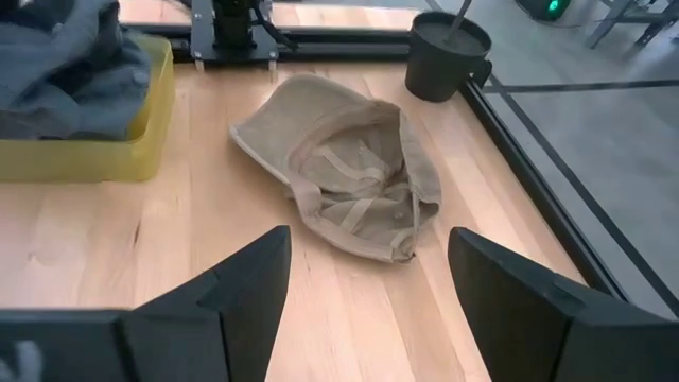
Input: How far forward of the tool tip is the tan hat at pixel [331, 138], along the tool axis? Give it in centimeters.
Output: Approximately 35.3 centimeters.
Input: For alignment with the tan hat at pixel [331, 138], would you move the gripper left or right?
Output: Left.
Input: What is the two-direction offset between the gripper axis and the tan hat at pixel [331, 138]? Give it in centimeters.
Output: Left: 2.0 centimeters / down: 4.1 centimeters.
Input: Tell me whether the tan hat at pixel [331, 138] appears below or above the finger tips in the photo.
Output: Above.
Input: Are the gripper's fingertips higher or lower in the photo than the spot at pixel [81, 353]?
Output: Higher.
